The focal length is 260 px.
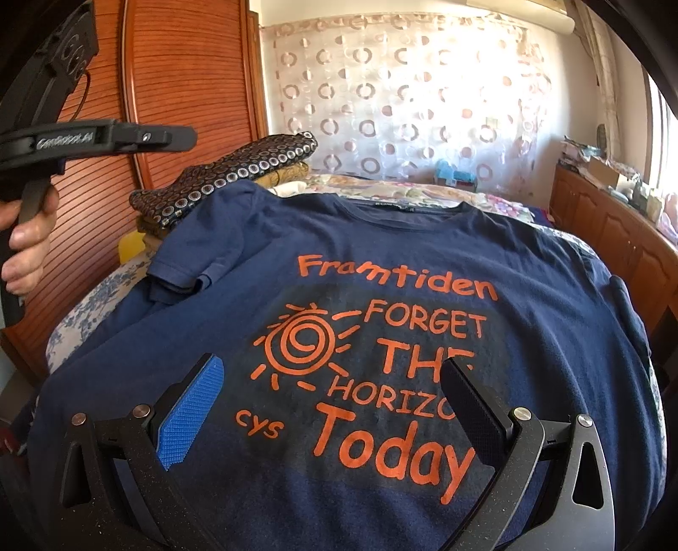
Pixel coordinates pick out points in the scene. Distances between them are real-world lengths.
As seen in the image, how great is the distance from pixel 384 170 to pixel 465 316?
198.9 cm

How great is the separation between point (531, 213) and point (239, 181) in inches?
52.79

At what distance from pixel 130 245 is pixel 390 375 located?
597 mm

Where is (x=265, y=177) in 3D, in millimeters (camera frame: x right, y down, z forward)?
(-102, -156, 365)

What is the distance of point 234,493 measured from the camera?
0.09m

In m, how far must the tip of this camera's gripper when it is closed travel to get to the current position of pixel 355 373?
0.03

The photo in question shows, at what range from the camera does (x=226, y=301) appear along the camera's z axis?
0.704 feet

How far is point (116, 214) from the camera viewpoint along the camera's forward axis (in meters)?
0.62

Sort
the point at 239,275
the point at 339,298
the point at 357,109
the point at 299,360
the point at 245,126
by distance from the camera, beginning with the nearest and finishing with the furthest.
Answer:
the point at 299,360, the point at 339,298, the point at 239,275, the point at 245,126, the point at 357,109

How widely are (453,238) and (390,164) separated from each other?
185.2 centimetres

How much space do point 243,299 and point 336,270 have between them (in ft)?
0.29

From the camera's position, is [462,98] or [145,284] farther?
[462,98]

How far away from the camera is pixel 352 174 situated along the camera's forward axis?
203.5 centimetres

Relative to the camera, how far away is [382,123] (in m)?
1.70

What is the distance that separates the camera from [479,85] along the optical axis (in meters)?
1.24

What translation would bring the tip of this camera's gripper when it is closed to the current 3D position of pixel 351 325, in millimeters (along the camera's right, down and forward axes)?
(13, -4, 56)

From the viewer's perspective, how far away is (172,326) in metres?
0.19

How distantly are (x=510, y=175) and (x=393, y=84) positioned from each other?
111.5 centimetres

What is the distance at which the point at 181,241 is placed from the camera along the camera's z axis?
25.3 cm

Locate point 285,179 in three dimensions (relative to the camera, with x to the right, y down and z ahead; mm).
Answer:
(-77, -168, 407)

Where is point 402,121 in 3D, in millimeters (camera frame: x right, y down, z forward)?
(521, -1192, 1637)

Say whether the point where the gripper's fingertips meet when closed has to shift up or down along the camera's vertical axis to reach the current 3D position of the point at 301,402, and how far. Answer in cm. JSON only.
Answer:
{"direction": "down", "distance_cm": 3.4}

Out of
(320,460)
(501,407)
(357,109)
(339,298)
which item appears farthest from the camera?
(357,109)

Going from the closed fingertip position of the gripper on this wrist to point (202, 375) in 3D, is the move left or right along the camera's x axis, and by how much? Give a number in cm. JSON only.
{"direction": "left", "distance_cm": 5.1}

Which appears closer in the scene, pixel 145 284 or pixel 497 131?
pixel 145 284

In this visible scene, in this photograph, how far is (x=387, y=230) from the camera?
29.5 centimetres

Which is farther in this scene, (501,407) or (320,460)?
(320,460)
